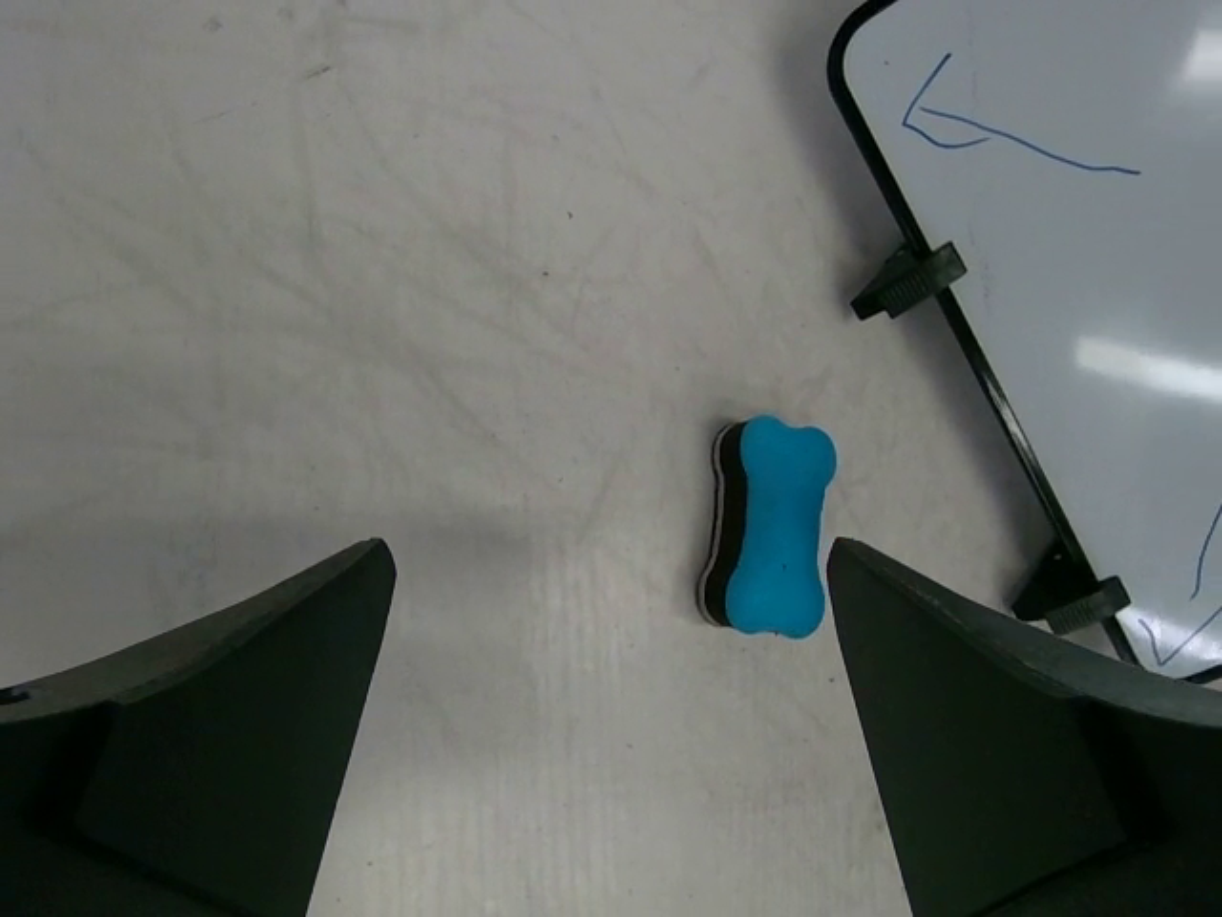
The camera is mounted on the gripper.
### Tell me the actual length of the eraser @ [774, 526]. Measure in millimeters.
About 70 mm, I think.

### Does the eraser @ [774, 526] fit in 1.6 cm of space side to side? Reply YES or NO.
NO

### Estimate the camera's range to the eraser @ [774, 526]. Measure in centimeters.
Estimated at 24.4 cm.

